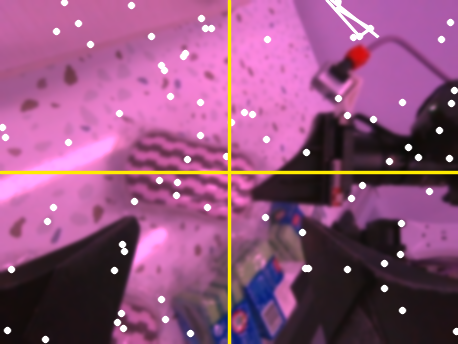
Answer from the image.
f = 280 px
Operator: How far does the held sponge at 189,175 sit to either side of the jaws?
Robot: left 39 mm
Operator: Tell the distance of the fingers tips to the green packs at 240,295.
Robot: 233 mm
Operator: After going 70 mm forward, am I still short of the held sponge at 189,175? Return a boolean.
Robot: true
